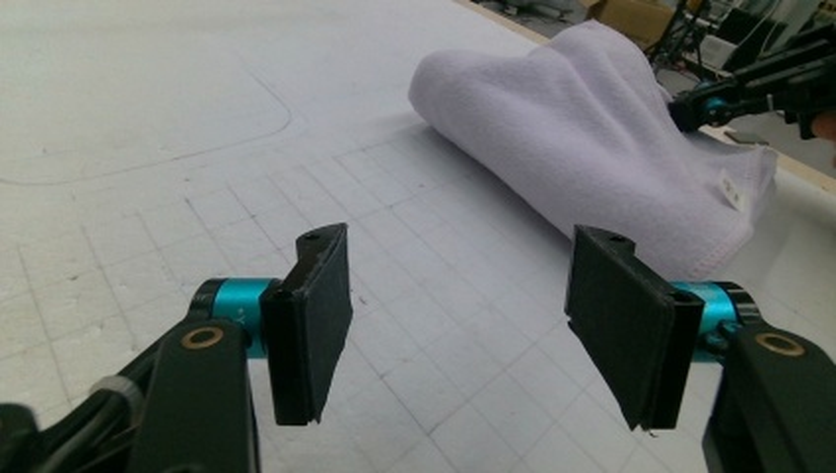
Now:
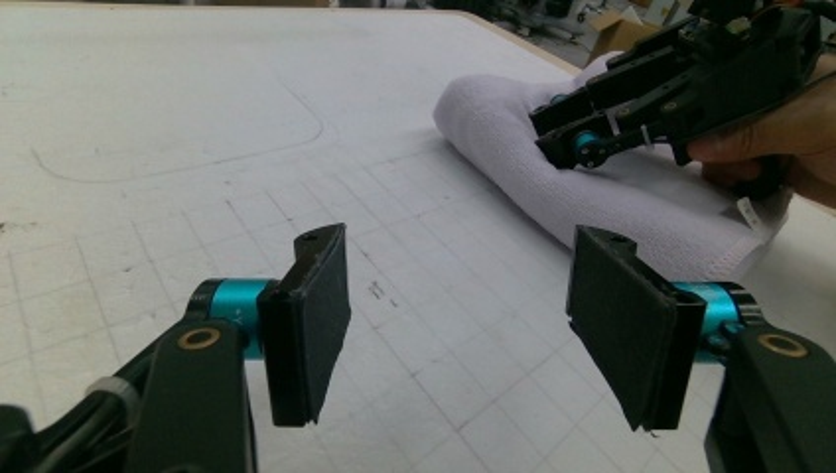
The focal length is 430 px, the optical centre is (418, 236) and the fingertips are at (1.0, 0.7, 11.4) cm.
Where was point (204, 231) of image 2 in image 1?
[159, 233]
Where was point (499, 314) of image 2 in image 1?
[475, 306]
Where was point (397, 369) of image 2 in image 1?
[364, 371]
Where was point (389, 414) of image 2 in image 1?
[355, 420]
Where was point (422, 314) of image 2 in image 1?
[393, 310]
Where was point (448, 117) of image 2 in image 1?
[423, 97]
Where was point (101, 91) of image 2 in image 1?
[51, 87]
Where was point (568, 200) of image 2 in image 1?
[555, 180]
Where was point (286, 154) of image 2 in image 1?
[251, 147]
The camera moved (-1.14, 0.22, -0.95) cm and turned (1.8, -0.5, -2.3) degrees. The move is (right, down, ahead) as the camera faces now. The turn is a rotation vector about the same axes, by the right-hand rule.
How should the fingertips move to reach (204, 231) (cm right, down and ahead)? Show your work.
In image 1: (159, 233)
Lens distortion: small
With the camera's turn undone = (159, 233) rotated by (-1.8, 0.5, 2.3) degrees = (164, 236)
Parallax in x = 164 - 204 = -40 px
Pixels from centre = 164 - 418 = -254 px
Depth = (focal length · move right - pixels from centre · move ahead) / parallax = (430 · (-1.14) - (-254) · (-0.95)) / (-40) = (-490.2 - 241.3) / (-40) = -731.5 / (-40) = 18.3 cm
Right of the camera = (x - centre x) · depth / focal length = (204 - 418) · 18.3 / 430 = -9.1 cm
Down from the camera = (y - centre y) · depth / focal length = (231 - 236) · 18.3 / 430 = -0.2 cm
From the fingertips = (right, down, depth) - fingertips = (-9.1, -0.2, 18.3) - (1.0, 0.7, 11.4) = (-10.1, -0.9, 6.9) cm
Is that point where the fingertips would close? no
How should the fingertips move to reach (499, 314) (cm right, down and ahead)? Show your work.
In image 1: (475, 306)
Lens distortion: small
With the camera's turn undone = (475, 306) rotated by (-1.8, 0.5, 2.3) degrees = (476, 322)
Parallax in x = 476 - 499 = -23 px
Pixels from centre = 476 - 418 = 58 px
Depth = (focal length · move right - pixels from centre · move ahead) / parallax = (430 · (-1.14) - 58 · (-0.95)) / (-23) = (-490.2 - (-55.1)) / (-23) = -435.1 / (-23) = 18.9 cm
Right of the camera = (x - centre x) · depth / focal length = (499 - 418) · 18.9 / 430 = 3.6 cm
Down from the camera = (y - centre y) · depth / focal length = (314 - 236) · 18.9 / 430 = 3.4 cm
From the fingertips = (right, down, depth) - fingertips = (3.6, 3.4, 18.9) - (1.0, 0.7, 11.4) = (2.6, 2.7, 7.5) cm
Is that point where the fingertips would close? no
